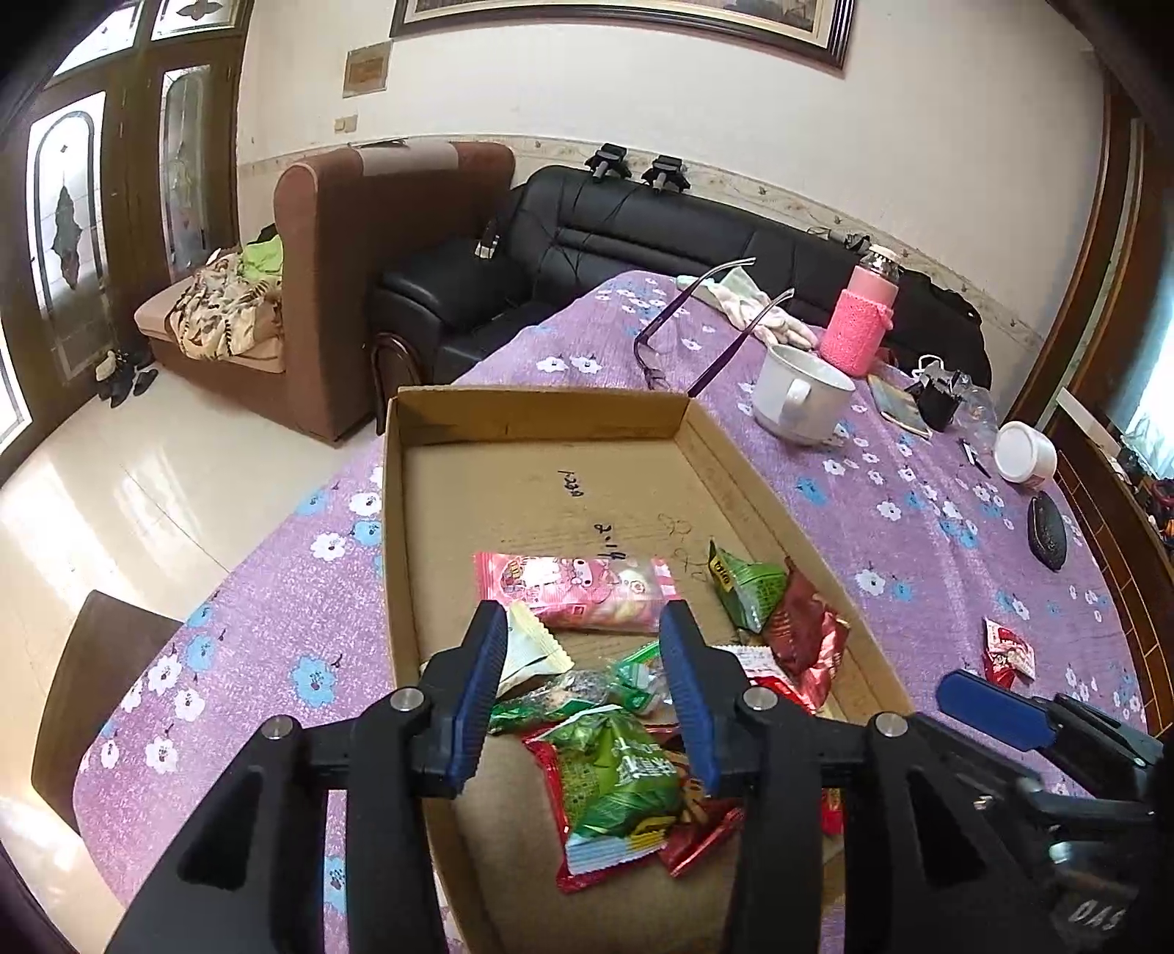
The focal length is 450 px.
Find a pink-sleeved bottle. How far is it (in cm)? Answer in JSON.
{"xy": [858, 323], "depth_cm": 48.5}
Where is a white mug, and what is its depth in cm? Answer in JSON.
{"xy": [800, 391], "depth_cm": 30.3}
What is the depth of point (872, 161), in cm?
104.3
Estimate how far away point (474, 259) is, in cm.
130.2
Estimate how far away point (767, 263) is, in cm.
123.9
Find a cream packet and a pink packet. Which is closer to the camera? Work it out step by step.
Cream packet: at (531, 649), depth ≈ 16.6 cm
Pink packet: at (580, 591), depth ≈ 19.2 cm
Compare the depths: 16.6 < 19.2
Answer: cream packet
